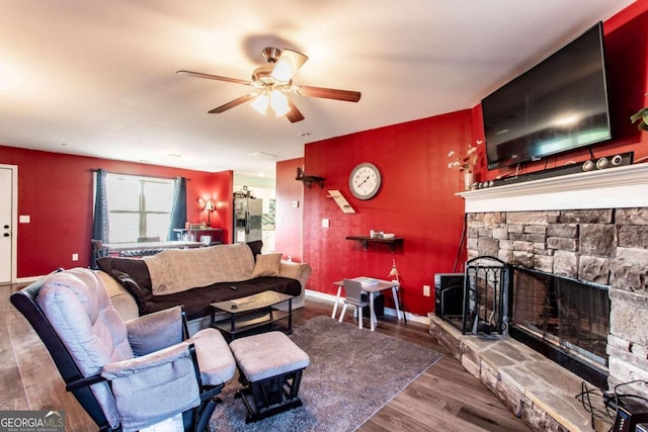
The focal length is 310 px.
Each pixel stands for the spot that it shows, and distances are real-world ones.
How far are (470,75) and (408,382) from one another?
2.54 m

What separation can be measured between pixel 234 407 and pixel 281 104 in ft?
7.17

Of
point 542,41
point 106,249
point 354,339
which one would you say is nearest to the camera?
point 542,41

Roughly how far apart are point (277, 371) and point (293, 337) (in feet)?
4.38

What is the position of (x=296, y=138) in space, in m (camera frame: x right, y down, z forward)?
(-0.42, -1.18, 4.62)

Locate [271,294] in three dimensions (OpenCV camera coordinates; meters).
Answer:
(-0.56, 0.85, 3.27)

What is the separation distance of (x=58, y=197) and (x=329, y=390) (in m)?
6.47

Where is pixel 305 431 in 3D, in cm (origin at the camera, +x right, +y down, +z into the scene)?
(-11, 126, 179)

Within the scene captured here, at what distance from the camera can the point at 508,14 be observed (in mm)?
1821

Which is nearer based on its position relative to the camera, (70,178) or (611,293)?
(611,293)

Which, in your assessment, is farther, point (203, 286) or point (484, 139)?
point (203, 286)

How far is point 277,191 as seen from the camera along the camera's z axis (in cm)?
650

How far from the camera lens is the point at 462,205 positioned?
11.0 feet

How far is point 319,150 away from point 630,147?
3.57 m

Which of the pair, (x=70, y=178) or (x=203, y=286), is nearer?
(x=203, y=286)

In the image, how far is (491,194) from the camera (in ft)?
8.99

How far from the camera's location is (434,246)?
354 cm

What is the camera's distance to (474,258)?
2723 millimetres

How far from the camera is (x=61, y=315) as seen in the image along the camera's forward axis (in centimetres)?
130

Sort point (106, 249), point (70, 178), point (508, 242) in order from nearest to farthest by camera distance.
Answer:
point (508, 242) < point (106, 249) < point (70, 178)

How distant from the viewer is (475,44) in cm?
212

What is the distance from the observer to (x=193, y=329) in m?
3.13

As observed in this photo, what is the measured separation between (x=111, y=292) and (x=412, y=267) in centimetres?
312
